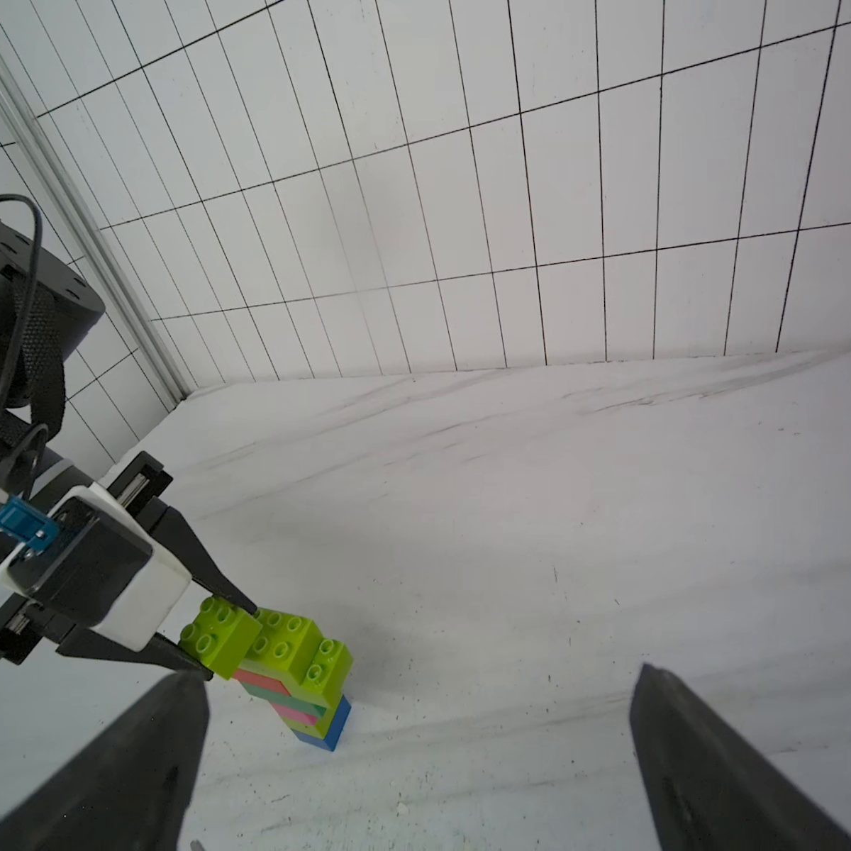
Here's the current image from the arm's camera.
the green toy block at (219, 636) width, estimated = 3.6 cm
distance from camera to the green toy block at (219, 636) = 27.4 cm
